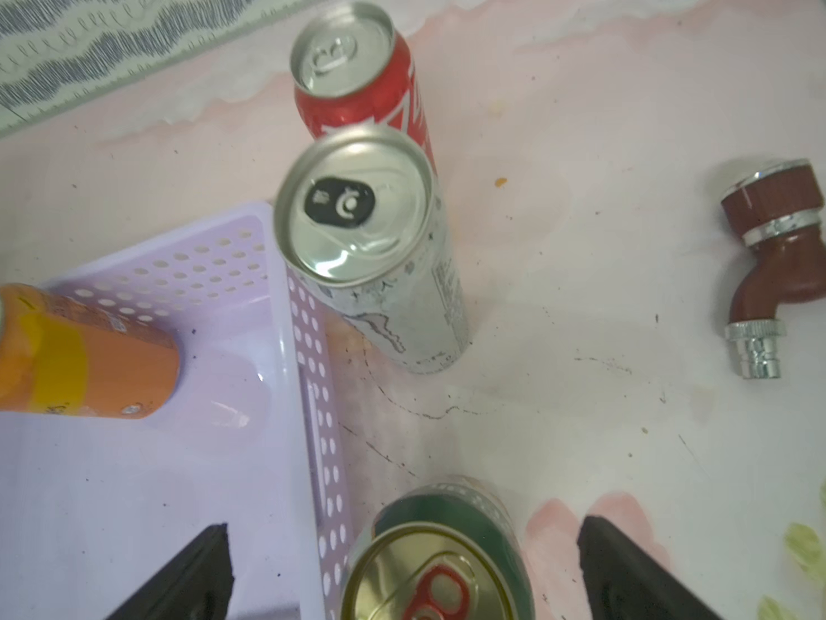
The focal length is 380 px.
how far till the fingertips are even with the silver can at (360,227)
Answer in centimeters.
5.6 centimeters forward.
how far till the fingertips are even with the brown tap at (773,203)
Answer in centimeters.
14.1 centimeters forward.
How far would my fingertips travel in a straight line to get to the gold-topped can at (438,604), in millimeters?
I'd put it at 33 millimeters.
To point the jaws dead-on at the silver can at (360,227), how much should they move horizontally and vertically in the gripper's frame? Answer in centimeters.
Move 1.4 centimeters left and 6.1 centimeters up.
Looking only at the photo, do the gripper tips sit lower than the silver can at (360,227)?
Yes.
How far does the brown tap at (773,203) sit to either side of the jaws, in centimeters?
For the brown tap at (773,203): 19.3 centimeters right.
